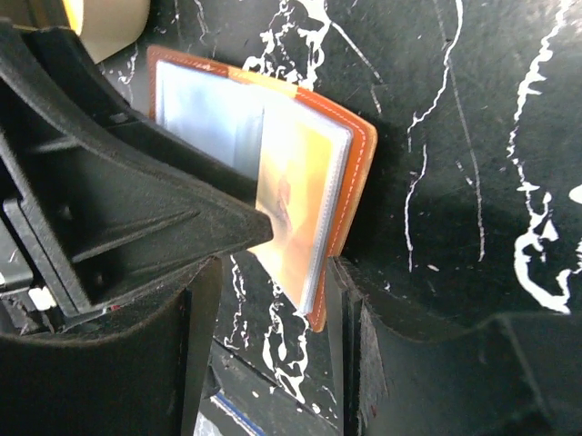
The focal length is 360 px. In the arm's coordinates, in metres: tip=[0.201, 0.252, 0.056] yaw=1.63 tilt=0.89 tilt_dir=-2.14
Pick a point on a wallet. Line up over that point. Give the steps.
Wallet: pixel (284, 135)
Spot straight below the gripper: (308, 244)
Offset right in the picture ≈ -0.017 m
Offset up in the picture ≈ 0.047 m
Picture right, in the arm's axes = (cos(yaw), sin(yaw)) = (cos(1.63), sin(1.63)) = (-0.059, 0.998)
Picture up, in the arm's axes = (-sin(yaw), cos(yaw)) = (-0.998, -0.059)
Move = offset right × picture right + offset up × picture up = -0.017 × (-0.059, 0.998) + 0.047 × (-0.998, -0.059) = (-0.046, -0.020) m
Goal = tip + move = (0.201, 0.252) + (-0.046, -0.020) = (0.155, 0.232) m
Distance to move = √((-0.046)² + (-0.020)²) = 0.050 m
Lined up already (within 0.02 m)? 0.050 ≥ 0.02, so no
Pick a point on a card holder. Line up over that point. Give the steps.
Card holder: pixel (356, 163)
Spot straight below the gripper: (308, 244)
Offset right in the picture ≈ 0.023 m
Offset up in the picture ≈ 0.042 m
Picture right, in the arm's axes = (cos(yaw), sin(yaw)) = (cos(1.63), sin(1.63)) = (-0.059, 0.998)
Picture up, in the arm's axes = (-sin(yaw), cos(yaw)) = (-0.998, -0.059)
Move = offset right × picture right + offset up × picture up = 0.023 × (-0.059, 0.998) + 0.042 × (-0.998, -0.059) = (-0.043, 0.020) m
Goal = tip + move = (0.201, 0.252) + (-0.043, 0.020) = (0.158, 0.272) m
Distance to move = √((-0.043)² + 0.020²) = 0.047 m
Lined up already (within 0.02 m)? 0.047 ≥ 0.02, so no
